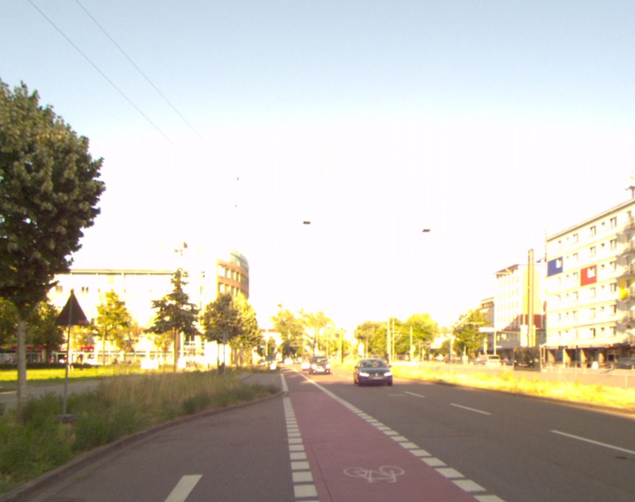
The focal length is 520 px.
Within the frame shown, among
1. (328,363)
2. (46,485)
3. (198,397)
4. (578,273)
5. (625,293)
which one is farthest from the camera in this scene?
(578,273)

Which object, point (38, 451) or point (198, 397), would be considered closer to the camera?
point (38, 451)

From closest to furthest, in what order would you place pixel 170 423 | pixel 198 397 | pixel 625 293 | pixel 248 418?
pixel 170 423 < pixel 248 418 < pixel 198 397 < pixel 625 293

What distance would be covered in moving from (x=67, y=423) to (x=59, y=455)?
412cm

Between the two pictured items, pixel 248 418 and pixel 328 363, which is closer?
pixel 248 418

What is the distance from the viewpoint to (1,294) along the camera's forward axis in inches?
367

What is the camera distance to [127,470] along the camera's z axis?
7338 millimetres

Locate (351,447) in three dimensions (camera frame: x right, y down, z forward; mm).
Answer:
(615, 3525, 8740)

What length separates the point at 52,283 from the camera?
10144 millimetres

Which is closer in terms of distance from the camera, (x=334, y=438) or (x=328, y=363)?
(x=334, y=438)

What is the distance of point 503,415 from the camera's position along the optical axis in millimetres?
12946

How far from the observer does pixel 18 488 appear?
569cm

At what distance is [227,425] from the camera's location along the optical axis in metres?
12.1

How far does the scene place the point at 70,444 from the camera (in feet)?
25.3

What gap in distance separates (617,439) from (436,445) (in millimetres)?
3448

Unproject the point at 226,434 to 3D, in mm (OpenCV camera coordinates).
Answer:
(-2007, 4023, 10719)

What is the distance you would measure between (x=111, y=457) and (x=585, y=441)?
8.49m

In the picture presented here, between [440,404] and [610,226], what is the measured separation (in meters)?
63.8

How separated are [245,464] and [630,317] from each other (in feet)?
224

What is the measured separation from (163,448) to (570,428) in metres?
8.42

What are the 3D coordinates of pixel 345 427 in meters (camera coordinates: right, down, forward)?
(0.63, 4.05, 11.21)

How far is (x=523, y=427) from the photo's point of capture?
10.8 m

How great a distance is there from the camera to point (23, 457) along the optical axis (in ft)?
20.9
